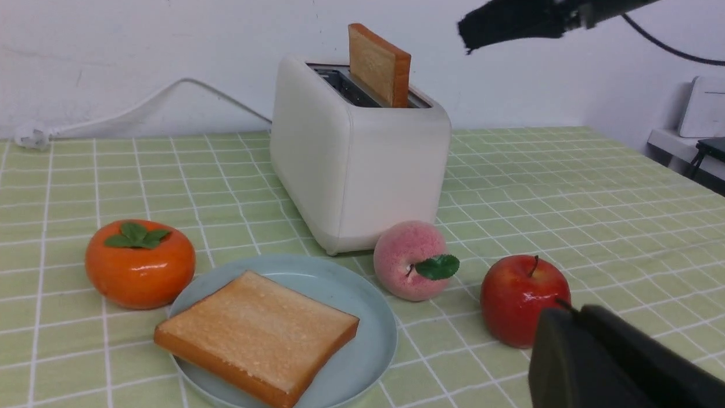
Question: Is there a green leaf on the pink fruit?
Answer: Yes, the pink fruit has a green leaf on it.

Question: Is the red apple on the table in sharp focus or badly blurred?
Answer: The red apple is in fairly sharp focus.

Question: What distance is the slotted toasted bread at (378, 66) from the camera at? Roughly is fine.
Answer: 52 cm

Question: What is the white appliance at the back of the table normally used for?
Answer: Toasting bread

